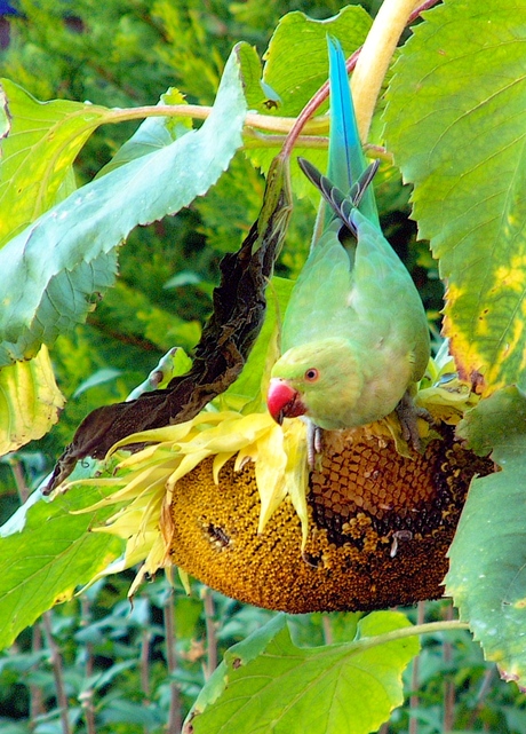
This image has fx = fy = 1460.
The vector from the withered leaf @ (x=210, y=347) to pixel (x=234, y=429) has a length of 65 millimetres.
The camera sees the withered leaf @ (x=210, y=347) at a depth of 893 millimetres.
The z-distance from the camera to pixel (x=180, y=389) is 900 millimetres.
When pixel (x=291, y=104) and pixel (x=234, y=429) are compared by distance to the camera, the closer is pixel (x=234, y=429).
